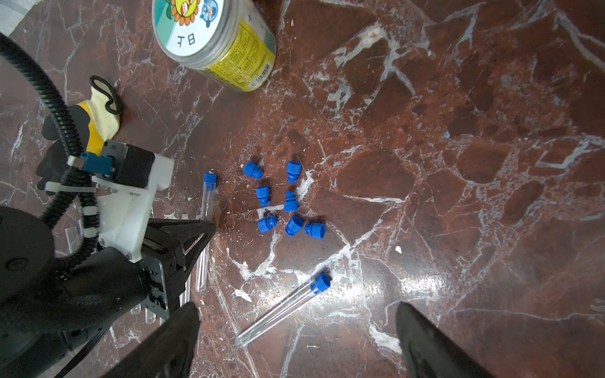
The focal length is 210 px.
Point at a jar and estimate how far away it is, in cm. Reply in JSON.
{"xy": [215, 36], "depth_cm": 17.0}
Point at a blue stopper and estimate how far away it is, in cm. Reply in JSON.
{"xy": [295, 225], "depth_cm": 23.5}
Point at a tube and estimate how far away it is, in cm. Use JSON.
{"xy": [318, 286], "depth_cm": 23.3}
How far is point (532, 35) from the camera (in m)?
0.167
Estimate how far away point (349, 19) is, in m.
0.212
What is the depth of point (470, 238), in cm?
19.3
